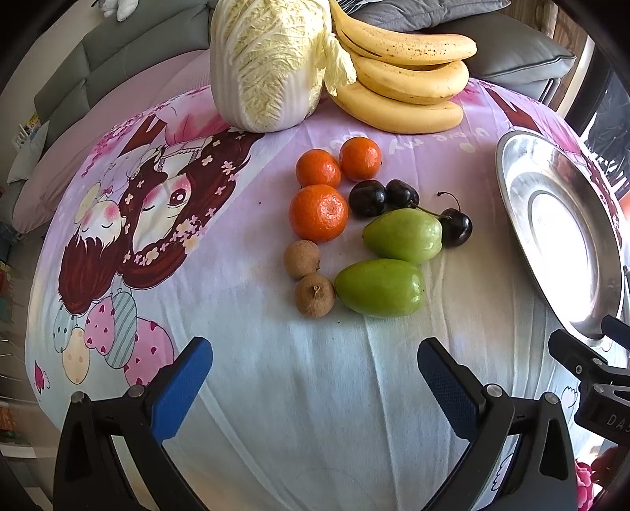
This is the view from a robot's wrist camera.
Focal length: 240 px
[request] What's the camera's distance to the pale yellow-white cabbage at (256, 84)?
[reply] 150 millimeters
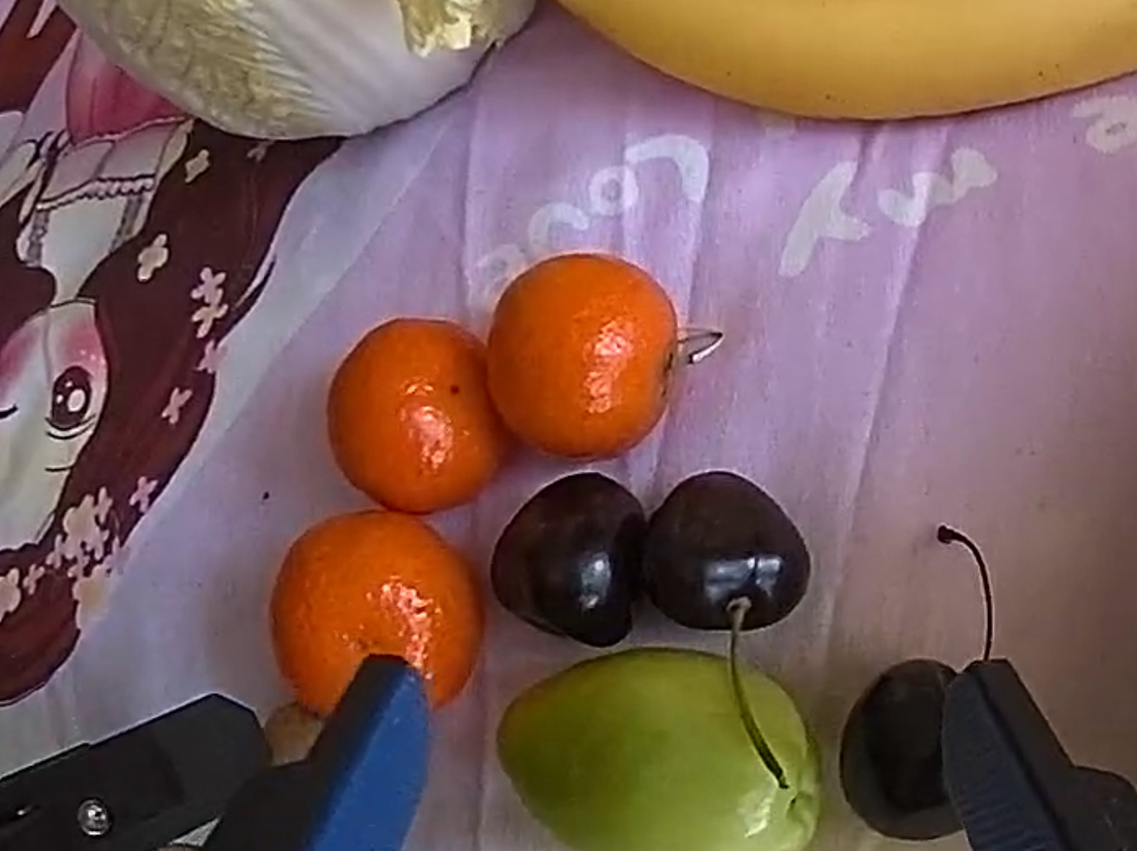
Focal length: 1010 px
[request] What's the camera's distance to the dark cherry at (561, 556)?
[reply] 167 millimeters
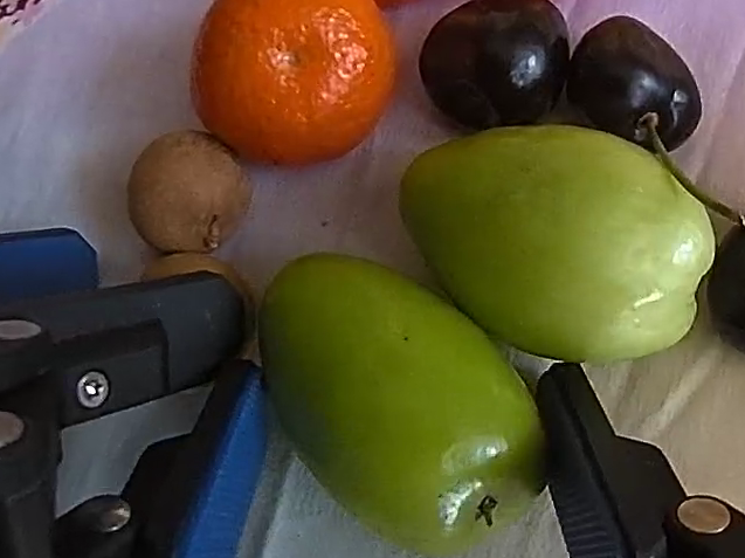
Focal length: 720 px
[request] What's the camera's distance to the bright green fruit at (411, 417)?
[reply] 99 millimeters
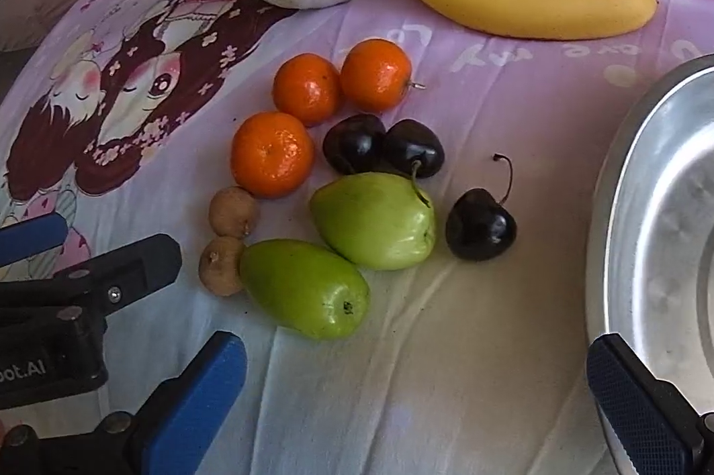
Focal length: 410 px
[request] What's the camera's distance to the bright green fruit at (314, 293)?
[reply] 147 millimeters
